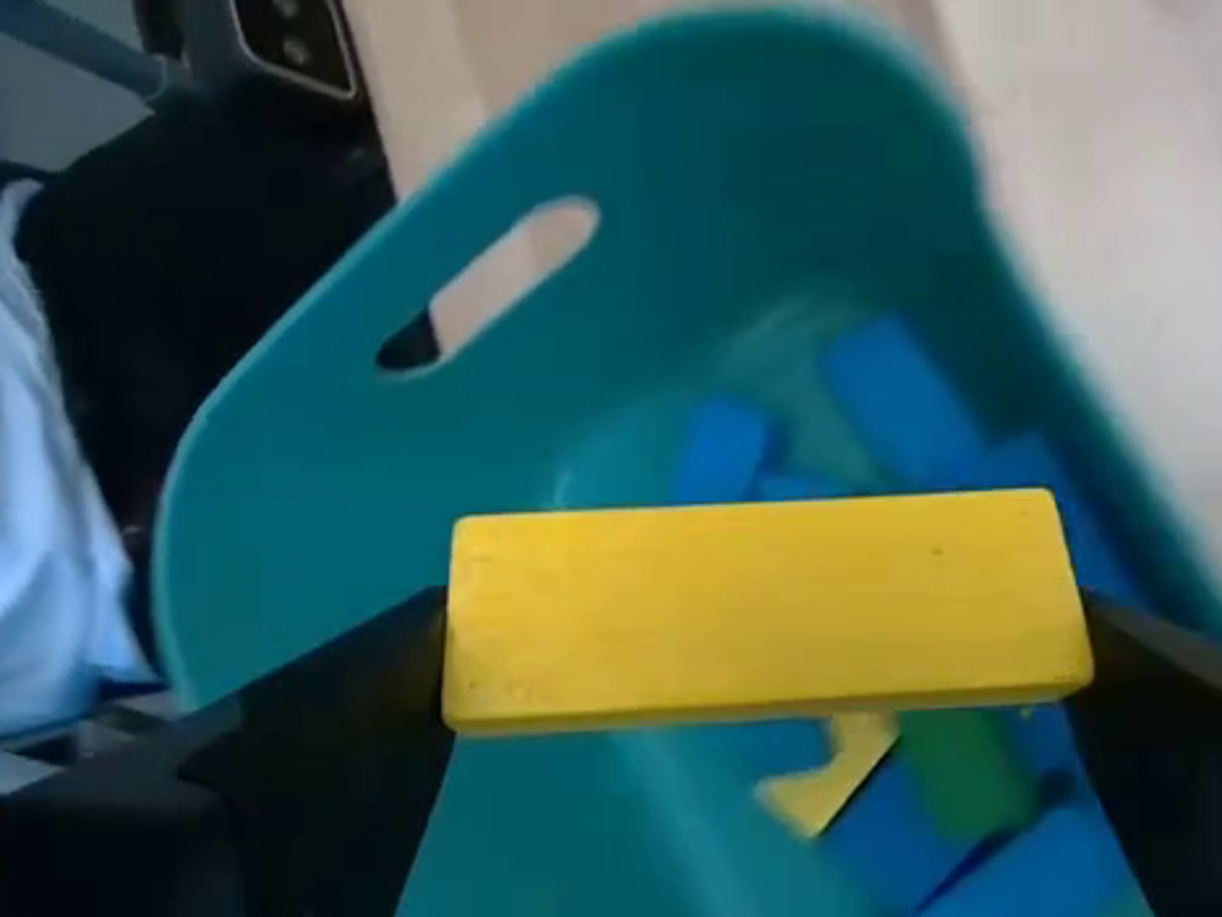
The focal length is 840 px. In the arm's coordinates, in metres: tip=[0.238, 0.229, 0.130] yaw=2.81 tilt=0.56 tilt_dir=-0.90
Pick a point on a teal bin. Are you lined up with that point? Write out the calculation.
Teal bin: at (750, 131)
Where the gripper would land: (765, 616)
Offset right in the picture ~ -0.021 m
Offset up in the picture ~ 0.076 m
Picture right, in the arm's axes = (cos(yaw), sin(yaw)) = (cos(2.81), sin(2.81)) = (-0.946, 0.326)
Picture up, in the arm's axes = (-sin(yaw), cos(yaw)) = (-0.326, -0.946)
Move = offset right * picture right + offset up * picture up = -0.021 * (-0.946, 0.326) + 0.076 * (-0.326, -0.946) = (-0.005, -0.079) m
Target = tip + move = (0.238, 0.229) + (-0.005, -0.079) = (0.233, 0.150) m
Distance to move = sqrt((-0.005)**2 + (-0.079)**2) = 0.079 m
Lined up (within 0.02 m)? 0.079 >= 0.02, so no
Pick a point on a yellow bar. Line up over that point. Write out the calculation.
Yellow bar: at (883, 602)
Where the gripper would land: (765, 616)
Offset right in the picture ~ 0.016 m
Offset up in the picture ~ 0.005 m
Picture right, in the arm's axes = (cos(yaw), sin(yaw)) = (cos(2.81), sin(2.81)) = (-0.946, 0.326)
Picture up, in the arm's axes = (-sin(yaw), cos(yaw)) = (-0.326, -0.946)
Move = offset right * picture right + offset up * picture up = 0.016 * (-0.946, 0.326) + 0.005 * (-0.326, -0.946) = (-0.017, 0.000) m
Target = tip + move = (0.238, 0.229) + (-0.017, 0.000) = (0.221, 0.229) m
Distance to move = sqrt((-0.017)**2 + 0.000**2) = 0.017 m
Lined up to begin with (within 0.02 m)? 0.017 < 0.02, so yes
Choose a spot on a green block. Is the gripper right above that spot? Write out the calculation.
Green block: at (972, 774)
Where the gripper would land: (765, 616)
Offset right in the picture ~ 0.010 m
Offset up in the picture ~ -0.060 m
Picture right, in the arm's axes = (cos(yaw), sin(yaw)) = (cos(2.81), sin(2.81)) = (-0.946, 0.326)
Picture up, in the arm's axes = (-sin(yaw), cos(yaw)) = (-0.326, -0.946)
Move = offset right * picture right + offset up * picture up = 0.010 * (-0.946, 0.326) + (-0.060) * (-0.326, -0.946) = (0.010, 0.060) m
Target = tip + move = (0.238, 0.229) + (0.010, 0.060) = (0.248, 0.289) m
Distance to move = sqrt(0.010**2 + 0.060**2) = 0.061 m
Lined up (within 0.02 m)? 0.061 >= 0.02, so no
